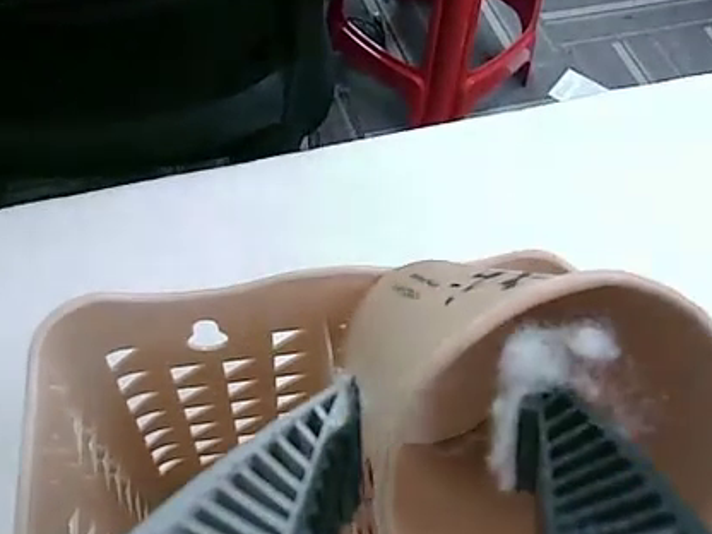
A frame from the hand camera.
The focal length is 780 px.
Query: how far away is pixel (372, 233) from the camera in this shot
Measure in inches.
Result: roughly 16.0 in
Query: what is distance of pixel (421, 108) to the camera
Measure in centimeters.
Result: roughly 123.0 cm
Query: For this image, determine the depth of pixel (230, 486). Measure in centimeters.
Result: roughly 10.0 cm
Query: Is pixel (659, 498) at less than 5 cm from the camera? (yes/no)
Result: no
